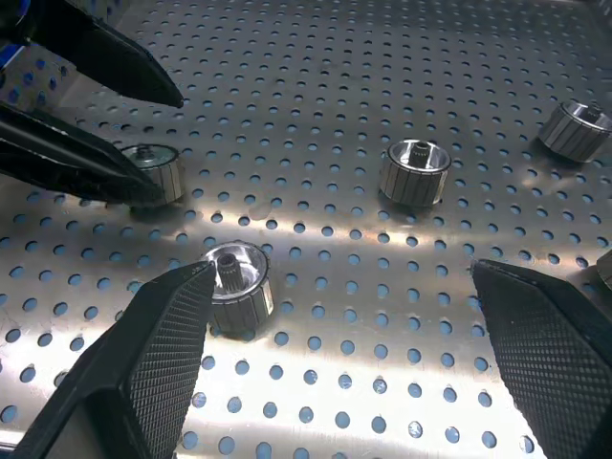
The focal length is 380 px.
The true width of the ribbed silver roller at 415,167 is 3.5 cm.
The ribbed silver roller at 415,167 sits 20.8 cm from the camera.
